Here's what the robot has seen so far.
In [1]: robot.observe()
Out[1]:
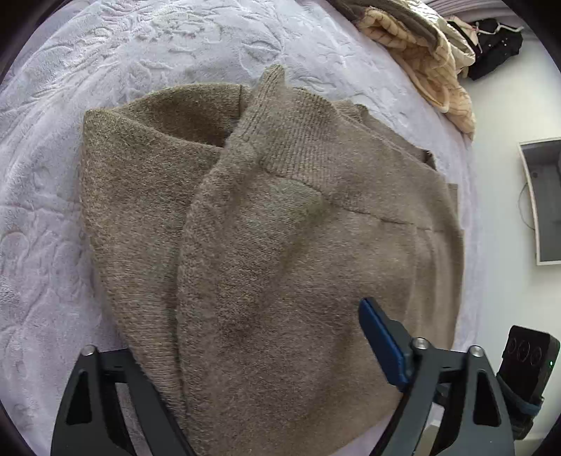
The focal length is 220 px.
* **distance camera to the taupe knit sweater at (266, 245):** 4.2 inches
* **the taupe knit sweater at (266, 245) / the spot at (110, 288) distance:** 3.1 inches
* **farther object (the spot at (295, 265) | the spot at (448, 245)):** the spot at (448, 245)
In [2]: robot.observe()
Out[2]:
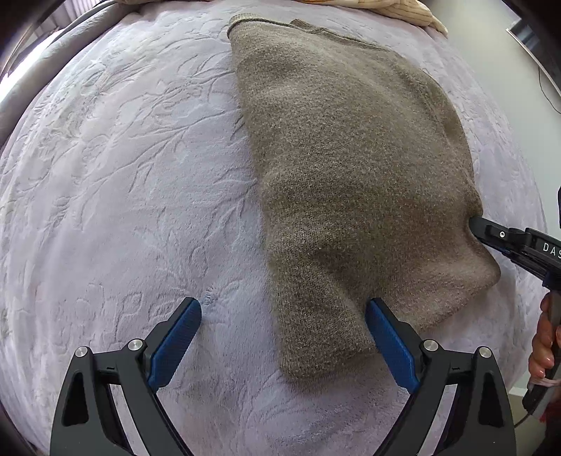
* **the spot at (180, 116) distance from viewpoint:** 5.8 inches
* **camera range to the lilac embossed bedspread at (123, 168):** 5.2 inches
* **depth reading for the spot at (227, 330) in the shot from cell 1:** 3.7 inches
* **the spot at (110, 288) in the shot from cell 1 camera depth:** 2.8 inches
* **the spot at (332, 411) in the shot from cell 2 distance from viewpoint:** 4.6 inches
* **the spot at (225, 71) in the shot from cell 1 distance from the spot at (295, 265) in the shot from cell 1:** 5.3 inches
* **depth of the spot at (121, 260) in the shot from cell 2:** 4.8 inches
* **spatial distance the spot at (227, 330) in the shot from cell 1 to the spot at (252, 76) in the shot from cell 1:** 6.4 inches
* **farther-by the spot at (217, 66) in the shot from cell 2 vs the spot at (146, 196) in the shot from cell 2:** 1.3 inches
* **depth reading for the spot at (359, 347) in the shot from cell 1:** 5.3 inches
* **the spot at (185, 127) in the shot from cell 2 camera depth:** 5.7 inches
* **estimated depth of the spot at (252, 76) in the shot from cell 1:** 4.8 inches
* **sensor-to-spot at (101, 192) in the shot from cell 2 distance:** 4.9 inches
